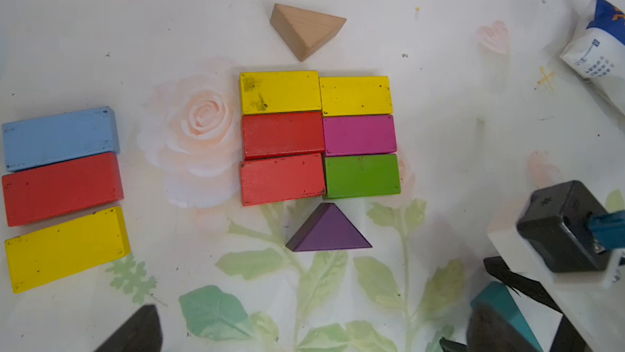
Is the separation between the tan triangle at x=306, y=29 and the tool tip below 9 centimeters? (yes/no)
No.
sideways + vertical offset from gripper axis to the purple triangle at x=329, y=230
0.7 centimeters right, then 8.3 centimeters down.
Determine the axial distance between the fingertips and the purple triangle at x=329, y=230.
12.6 centimeters.
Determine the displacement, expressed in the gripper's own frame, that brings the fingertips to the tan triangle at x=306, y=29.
1.0 centimeters left, then 2.6 centimeters up, then 21.1 centimeters forward.
